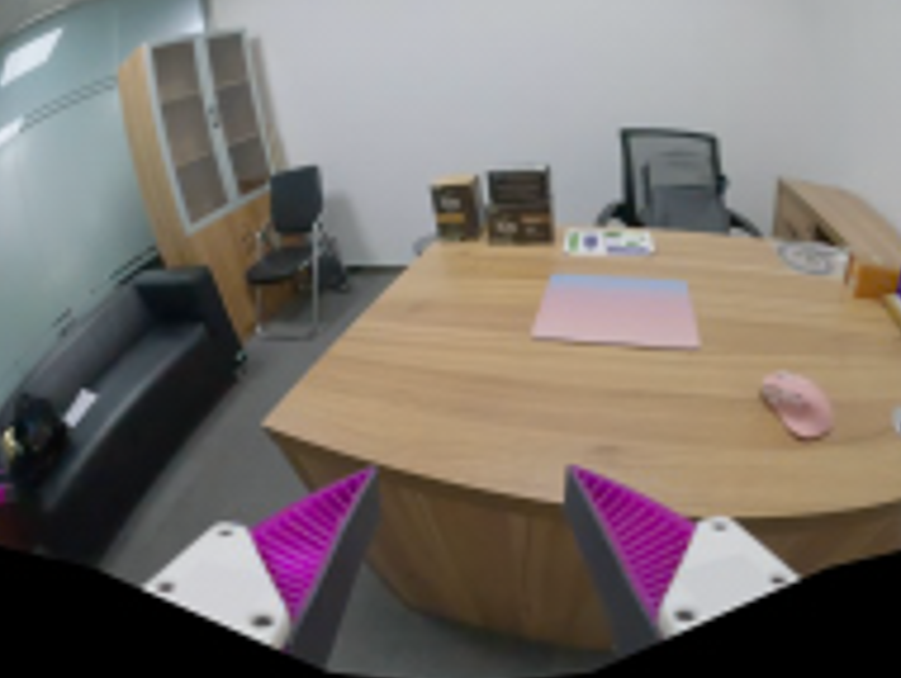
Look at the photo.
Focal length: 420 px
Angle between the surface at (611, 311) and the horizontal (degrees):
0
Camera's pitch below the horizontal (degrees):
34
